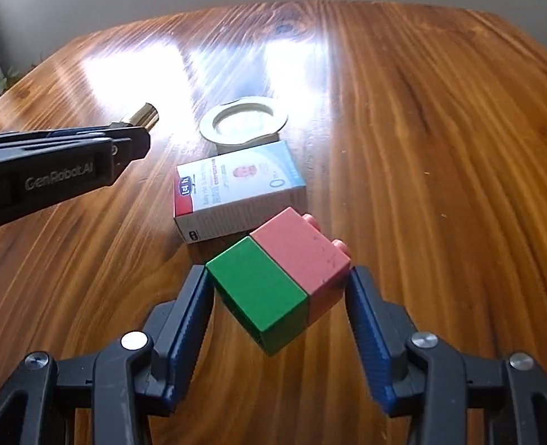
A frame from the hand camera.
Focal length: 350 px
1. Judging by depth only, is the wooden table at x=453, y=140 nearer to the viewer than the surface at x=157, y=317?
No.
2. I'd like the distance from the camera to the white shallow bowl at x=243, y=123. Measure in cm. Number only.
24.9
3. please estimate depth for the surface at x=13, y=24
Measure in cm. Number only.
111.6
